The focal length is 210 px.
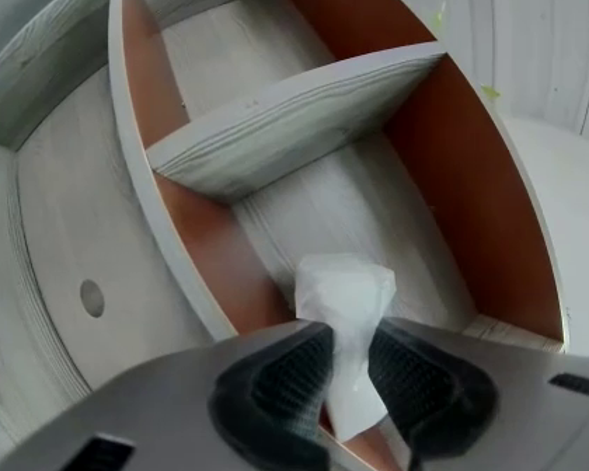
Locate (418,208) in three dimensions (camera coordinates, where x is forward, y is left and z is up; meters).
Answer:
(0.225, -0.149, 0.032)

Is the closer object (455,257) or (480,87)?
(480,87)

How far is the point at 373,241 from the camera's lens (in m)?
0.225

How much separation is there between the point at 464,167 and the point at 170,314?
334 millimetres

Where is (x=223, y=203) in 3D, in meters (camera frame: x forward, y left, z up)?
(0.201, 0.068, 0.029)

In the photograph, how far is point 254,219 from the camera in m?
0.225

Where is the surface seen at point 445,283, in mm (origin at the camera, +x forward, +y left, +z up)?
(225, -189, -67)

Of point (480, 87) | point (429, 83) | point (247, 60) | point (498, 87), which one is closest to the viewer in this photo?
point (480, 87)

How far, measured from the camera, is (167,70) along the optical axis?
0.665 ft

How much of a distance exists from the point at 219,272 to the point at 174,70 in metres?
0.279

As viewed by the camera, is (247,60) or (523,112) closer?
(247,60)

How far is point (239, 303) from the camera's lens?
116 millimetres

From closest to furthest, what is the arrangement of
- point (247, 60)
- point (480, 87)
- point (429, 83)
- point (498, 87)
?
point (480, 87) → point (429, 83) → point (247, 60) → point (498, 87)

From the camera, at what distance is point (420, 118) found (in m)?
0.160

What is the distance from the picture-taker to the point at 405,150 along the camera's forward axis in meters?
0.207

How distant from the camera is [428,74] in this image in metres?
0.120

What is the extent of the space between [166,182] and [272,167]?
0.322 ft

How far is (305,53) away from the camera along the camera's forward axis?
8.74 inches

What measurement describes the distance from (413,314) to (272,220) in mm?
200

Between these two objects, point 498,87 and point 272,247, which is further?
point 498,87

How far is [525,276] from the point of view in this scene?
125mm

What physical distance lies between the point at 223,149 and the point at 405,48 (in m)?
0.131

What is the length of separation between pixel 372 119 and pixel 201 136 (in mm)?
163
